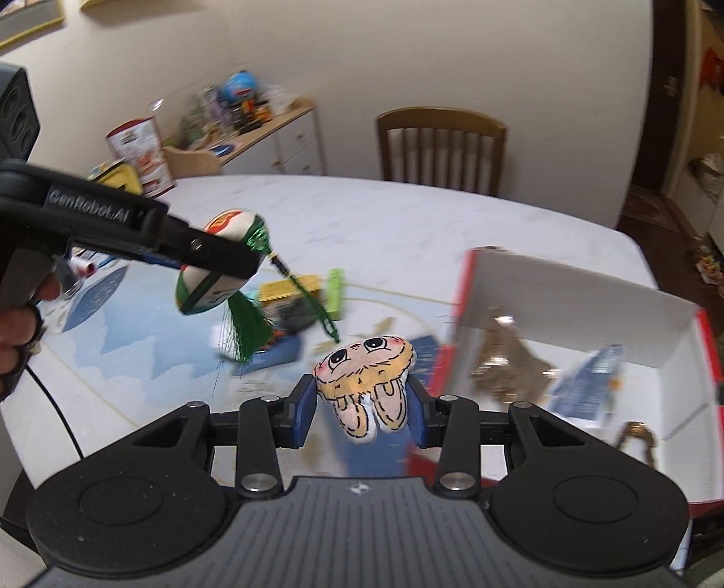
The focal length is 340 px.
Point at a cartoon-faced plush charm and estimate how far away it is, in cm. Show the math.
Pixel: (363, 378)
Edge pixels: (332, 405), (408, 371)
Size in the image = sqrt((408 - 332)**2 + (405 - 371)**2) = 83 px
True size ~ 3.2 cm
Distance from the camera = focal length * true size / size in the image = 340 * 3.2 / 83 = 13.1 cm
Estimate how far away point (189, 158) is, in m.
0.821
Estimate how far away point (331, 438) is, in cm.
30.5
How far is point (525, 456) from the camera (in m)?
0.062
